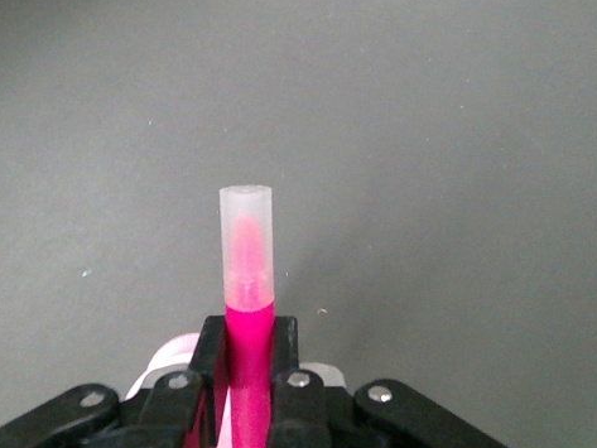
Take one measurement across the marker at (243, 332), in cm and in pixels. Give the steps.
True size ≈ 1.4 cm
Edge pixels: (227, 333), (273, 332)
Size in pixels = √((273 - 227)² + (333 - 332)²) = 46 px
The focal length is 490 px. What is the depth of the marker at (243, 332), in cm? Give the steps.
Depth = focal length · true size / size in pixels = 490 · 1.4 / 46 = 14.9 cm
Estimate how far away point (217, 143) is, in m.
0.43
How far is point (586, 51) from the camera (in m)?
0.51
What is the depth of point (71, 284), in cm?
39.7
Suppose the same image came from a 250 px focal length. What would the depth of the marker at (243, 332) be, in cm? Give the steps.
Depth = focal length · true size / size in pixels = 250 · 1.4 / 46 = 7.6 cm
